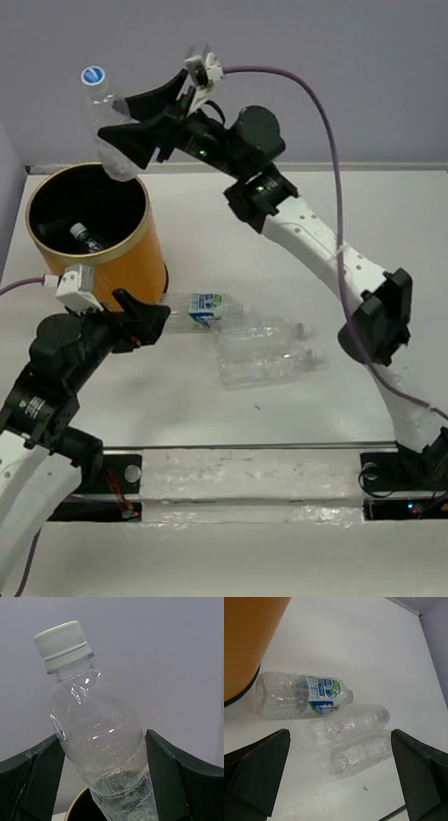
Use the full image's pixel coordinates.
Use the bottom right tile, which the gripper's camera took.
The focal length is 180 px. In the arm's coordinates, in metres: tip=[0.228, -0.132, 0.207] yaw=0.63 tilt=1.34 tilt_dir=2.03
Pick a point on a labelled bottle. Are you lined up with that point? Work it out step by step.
Labelled bottle: at (302, 692)
Going straight down, the gripper lands at: (273, 759)
Error right in the image: about 0.013 m
Error up in the image: about 0.098 m
Image right, in the arm's axes = (cos(yaw), sin(yaw)) = (cos(0.63), sin(0.63)) = (0.808, 0.589)
Image up, in the arm's axes = (-sin(yaw), cos(yaw)) = (-0.589, 0.808)
Move = error right * image right + error up * image up = 0.013 * (0.808, 0.589) + 0.098 * (-0.589, 0.808) = (-0.047, 0.087) m
Target = tip + move = (0.228, -0.132) + (-0.047, 0.087) = (0.181, -0.045) m
Length of the move = sqrt((-0.047)^2 + 0.087^2) = 0.099 m
Lined up (within 0.02 m)? 0.099 >= 0.02, so no
